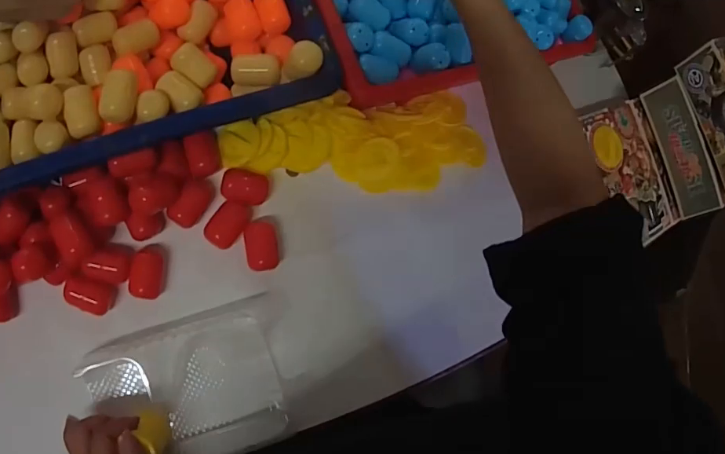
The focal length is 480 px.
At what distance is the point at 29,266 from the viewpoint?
1.105 feet

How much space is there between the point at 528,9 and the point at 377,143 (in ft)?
0.775

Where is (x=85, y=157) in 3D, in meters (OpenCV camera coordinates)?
(-0.228, -0.052, 0.351)

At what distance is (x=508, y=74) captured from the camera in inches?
13.36

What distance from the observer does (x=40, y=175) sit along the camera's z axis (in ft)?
1.121

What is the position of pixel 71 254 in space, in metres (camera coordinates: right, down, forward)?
(-0.247, 0.033, 0.362)

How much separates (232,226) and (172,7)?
22.1 centimetres

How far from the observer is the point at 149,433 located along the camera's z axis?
36.3cm

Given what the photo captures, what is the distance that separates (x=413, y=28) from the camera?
47.3cm

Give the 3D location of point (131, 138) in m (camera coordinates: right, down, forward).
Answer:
(-0.190, -0.069, 0.362)

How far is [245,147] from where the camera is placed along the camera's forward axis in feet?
1.481

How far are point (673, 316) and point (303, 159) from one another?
0.572 meters

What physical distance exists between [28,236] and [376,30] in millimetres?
399

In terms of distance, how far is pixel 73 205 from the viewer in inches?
14.95

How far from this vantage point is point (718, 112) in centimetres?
45.7

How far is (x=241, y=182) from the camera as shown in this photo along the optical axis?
44.4 cm

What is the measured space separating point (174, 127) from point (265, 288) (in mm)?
172
